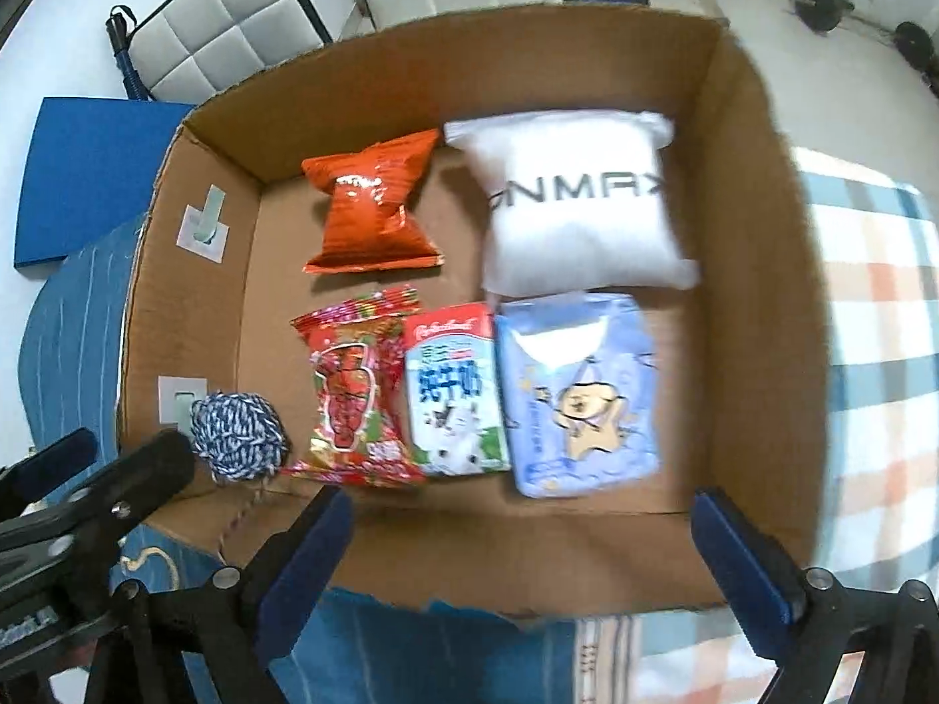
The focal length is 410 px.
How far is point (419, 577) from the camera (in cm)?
14.1
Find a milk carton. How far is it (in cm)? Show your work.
Pixel: (454, 393)
Opposite edges: (440, 310), (460, 475)
Size in the image = √((460 − 440)² + (475 − 310)²) = 166 px
Actual size ≈ 8.6 cm
Depth = focal length × actual size / size in the image = 410 × 8.6 / 166 = 21.2 cm
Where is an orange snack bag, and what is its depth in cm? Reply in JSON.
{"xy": [371, 206], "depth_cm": 20.4}
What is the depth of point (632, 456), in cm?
19.0
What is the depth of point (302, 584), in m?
0.075
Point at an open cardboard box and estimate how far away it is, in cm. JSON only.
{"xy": [744, 253], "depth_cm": 17.3}
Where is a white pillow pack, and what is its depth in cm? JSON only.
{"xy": [578, 201], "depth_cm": 17.6}
